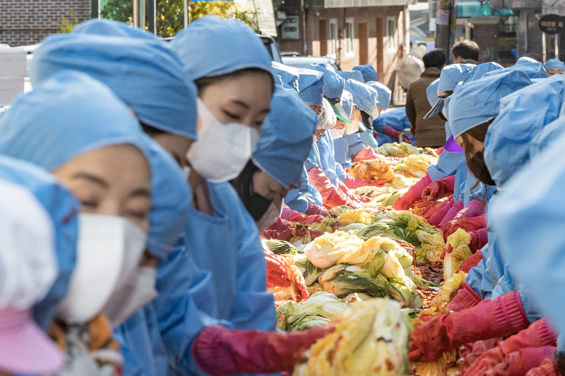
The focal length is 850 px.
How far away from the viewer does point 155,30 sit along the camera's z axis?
1842cm

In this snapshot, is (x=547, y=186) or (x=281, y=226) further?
(x=281, y=226)

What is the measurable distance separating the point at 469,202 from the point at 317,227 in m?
1.43

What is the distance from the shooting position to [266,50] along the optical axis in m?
3.05

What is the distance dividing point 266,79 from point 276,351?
98cm

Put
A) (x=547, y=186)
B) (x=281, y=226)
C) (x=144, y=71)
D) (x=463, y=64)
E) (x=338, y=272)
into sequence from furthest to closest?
(x=463, y=64)
(x=281, y=226)
(x=338, y=272)
(x=144, y=71)
(x=547, y=186)

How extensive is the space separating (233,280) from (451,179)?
520cm

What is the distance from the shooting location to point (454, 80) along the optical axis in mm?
8823

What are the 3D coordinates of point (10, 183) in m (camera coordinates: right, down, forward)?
(-0.42, -0.01, 1.35)

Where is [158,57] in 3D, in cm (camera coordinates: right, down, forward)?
(-34, -35, 234)

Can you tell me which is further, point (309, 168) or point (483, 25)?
point (483, 25)

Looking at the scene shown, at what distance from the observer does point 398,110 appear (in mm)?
17232

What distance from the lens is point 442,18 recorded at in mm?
18739

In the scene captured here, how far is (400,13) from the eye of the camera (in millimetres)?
37015

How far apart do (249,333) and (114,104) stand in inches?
39.5

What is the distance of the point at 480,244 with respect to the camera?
18.3 feet

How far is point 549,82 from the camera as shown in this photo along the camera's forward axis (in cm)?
368

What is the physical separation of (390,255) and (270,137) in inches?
81.1

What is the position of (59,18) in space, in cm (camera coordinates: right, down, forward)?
(-606, -461, 2361)

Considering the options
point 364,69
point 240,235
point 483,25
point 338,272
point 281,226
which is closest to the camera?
point 240,235

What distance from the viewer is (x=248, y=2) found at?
25.3m

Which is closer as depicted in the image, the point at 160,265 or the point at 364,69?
the point at 160,265

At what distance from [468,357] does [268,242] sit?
2.70 m
